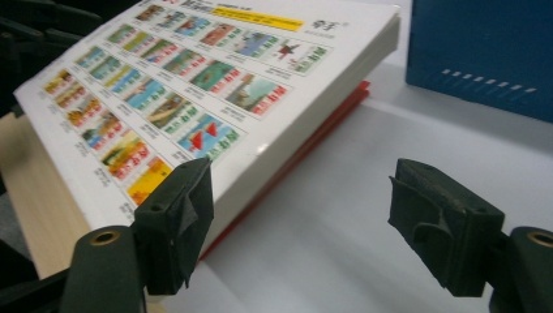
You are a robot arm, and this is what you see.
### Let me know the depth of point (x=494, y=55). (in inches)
6.2

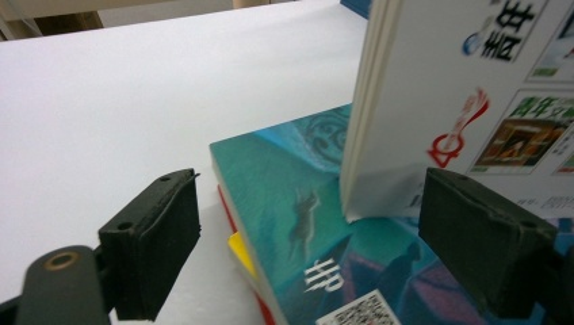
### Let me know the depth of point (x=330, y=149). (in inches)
6.0

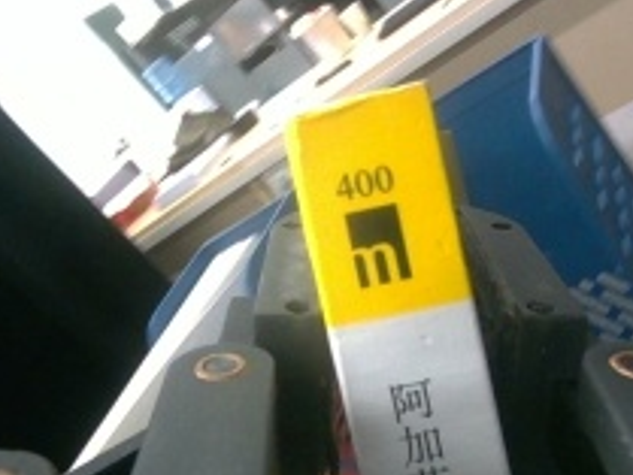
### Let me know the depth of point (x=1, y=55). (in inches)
146.5

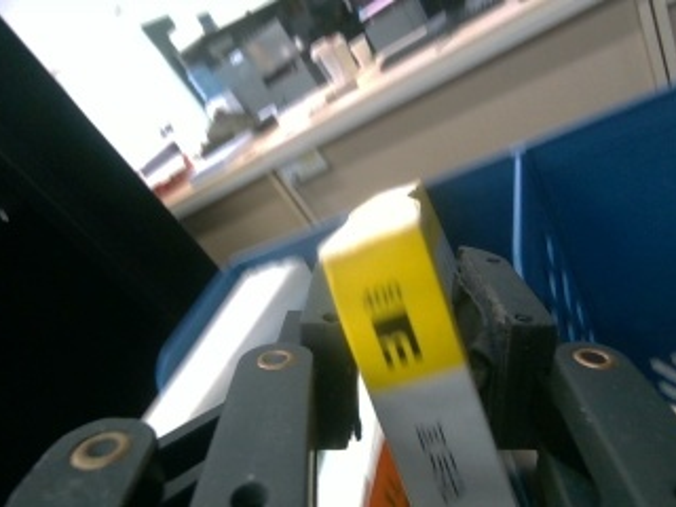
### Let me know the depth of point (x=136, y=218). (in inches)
55.6

